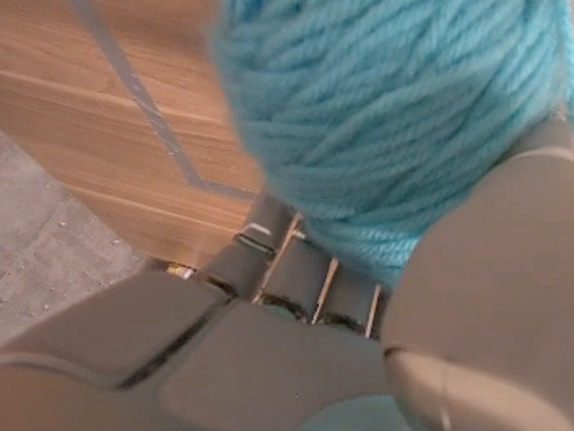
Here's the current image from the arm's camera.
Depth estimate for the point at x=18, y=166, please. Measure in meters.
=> 0.501 meters
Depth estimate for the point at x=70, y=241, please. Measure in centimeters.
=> 57.5 centimeters
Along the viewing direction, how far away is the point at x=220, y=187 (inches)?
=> 15.3 inches
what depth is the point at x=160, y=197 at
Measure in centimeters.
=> 46.4 centimeters
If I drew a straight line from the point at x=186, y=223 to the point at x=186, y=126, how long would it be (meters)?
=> 0.191 meters
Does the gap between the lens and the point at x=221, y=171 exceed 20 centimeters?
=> yep
